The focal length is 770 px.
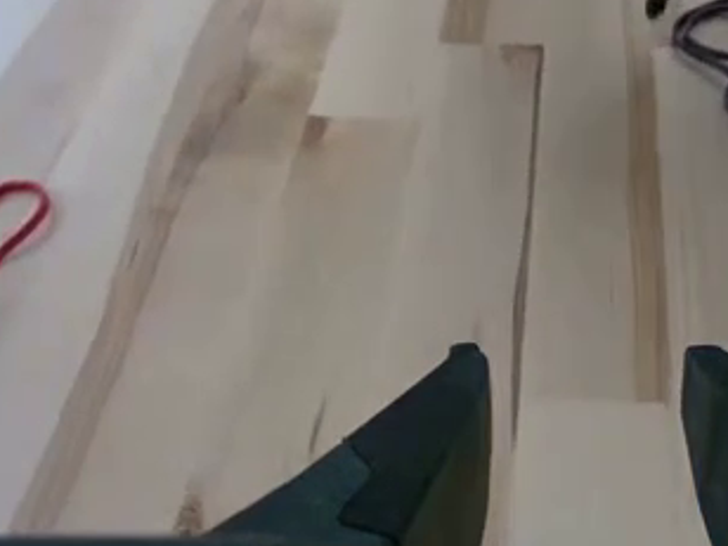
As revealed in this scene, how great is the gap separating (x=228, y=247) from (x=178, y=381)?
1.93 inches

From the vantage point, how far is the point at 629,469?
19.7cm

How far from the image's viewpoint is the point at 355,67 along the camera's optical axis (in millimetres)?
309

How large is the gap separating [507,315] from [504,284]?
1.1cm

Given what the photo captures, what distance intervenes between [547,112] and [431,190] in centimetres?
5.5

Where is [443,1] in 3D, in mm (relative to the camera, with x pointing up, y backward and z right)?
(117, -325, 34)

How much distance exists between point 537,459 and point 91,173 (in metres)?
0.192

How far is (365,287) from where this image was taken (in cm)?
24.8

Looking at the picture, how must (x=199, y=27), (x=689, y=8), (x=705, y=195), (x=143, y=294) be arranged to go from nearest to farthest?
1. (x=705, y=195)
2. (x=143, y=294)
3. (x=689, y=8)
4. (x=199, y=27)

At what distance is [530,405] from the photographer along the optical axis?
0.701 feet

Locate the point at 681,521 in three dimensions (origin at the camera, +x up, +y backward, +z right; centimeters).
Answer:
(-6.4, -18.7, 8.1)

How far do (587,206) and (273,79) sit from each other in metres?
0.138

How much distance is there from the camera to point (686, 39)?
287mm

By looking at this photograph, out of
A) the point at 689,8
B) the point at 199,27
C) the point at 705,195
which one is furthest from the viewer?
the point at 199,27

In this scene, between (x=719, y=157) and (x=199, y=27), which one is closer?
(x=719, y=157)

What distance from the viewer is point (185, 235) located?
0.897 feet

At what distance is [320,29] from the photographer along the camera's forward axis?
32.6 cm

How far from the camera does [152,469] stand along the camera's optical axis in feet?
0.744

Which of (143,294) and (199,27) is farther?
(199,27)

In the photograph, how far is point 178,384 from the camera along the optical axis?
0.241m

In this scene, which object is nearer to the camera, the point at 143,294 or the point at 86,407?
the point at 86,407

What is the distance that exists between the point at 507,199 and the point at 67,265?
14.7 cm

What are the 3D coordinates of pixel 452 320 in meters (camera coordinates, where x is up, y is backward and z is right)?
(-0.014, -0.235, 0.028)
